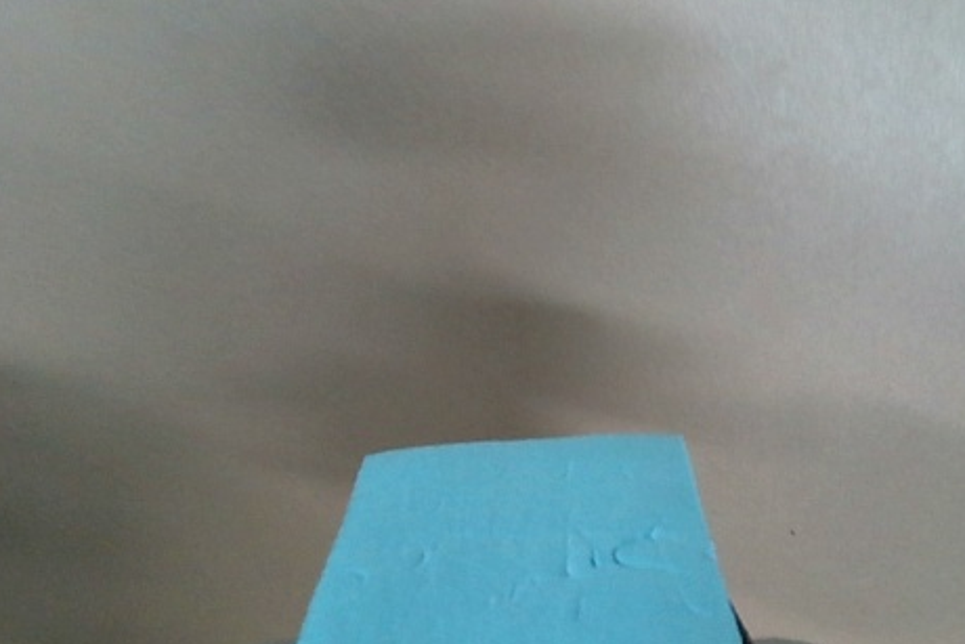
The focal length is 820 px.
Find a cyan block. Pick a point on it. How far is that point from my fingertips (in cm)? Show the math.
Where the fingertips would meet: at (534, 586), depth ≈ 16.4 cm
Cyan block: at (521, 624), depth ≈ 11.0 cm
Forward = object depth - fingertip depth = 11.0 - 16.4 = -5.4 cm
Right of the fingertips ≈ 0.2 cm
Down from the fingertips ≈ -1.4 cm
Straight-line distance = √(forward² + right² + down²) = √((-5.4)² + 0.2² + (-1.4)²) = 5.6 cm
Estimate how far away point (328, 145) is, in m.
0.235
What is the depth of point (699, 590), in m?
0.116
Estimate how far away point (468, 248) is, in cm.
24.0
